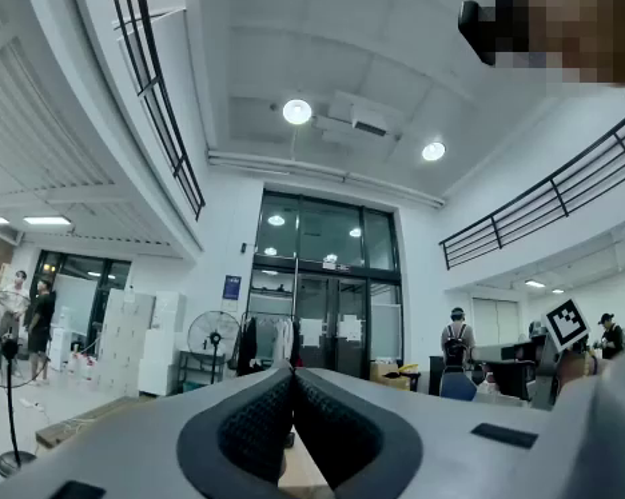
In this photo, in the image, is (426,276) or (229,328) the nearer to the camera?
(229,328)

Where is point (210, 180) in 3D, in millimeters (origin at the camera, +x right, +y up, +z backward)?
(-2437, 1724, -4458)

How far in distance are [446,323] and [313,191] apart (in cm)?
509.7

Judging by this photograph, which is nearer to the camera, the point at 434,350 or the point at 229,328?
the point at 229,328

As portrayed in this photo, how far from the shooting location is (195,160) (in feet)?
12.04

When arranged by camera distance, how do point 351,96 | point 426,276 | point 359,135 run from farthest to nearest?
point 426,276
point 359,135
point 351,96

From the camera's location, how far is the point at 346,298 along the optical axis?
15.212 feet

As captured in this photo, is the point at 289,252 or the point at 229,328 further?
the point at 289,252

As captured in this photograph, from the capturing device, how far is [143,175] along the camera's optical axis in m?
1.66

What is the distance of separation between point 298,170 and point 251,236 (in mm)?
2044

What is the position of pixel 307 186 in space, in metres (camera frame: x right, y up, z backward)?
(-0.105, 1.627, -5.104)

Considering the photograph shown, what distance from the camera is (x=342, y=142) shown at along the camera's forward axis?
462.9 cm

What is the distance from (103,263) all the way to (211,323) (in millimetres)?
3437

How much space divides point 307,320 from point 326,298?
67.7 cm

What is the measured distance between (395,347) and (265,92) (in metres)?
6.84

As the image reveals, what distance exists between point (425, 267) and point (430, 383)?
298.3cm

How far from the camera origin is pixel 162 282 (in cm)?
331.1

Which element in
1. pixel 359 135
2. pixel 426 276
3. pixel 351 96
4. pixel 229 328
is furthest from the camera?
pixel 426 276

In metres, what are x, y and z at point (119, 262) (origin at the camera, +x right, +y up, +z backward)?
(-4.400, -0.187, -3.446)

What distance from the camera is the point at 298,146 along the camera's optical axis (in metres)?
5.29

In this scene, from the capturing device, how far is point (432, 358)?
3.84 metres

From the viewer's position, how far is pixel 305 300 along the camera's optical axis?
171.49 inches

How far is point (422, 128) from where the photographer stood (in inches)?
181.10
